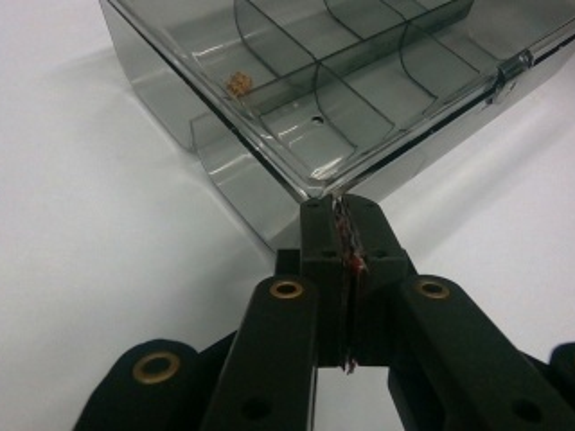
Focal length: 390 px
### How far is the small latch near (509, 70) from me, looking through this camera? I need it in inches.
Roughly 5.4 in.

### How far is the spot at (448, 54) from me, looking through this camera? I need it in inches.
Roughly 8.4 in.

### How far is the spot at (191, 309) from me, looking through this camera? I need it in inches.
Roughly 5.2 in.

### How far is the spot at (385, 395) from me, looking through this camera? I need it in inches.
Roughly 4.9 in.

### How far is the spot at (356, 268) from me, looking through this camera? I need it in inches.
Roughly 3.0 in.

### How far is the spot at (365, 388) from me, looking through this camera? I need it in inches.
Roughly 4.9 in.

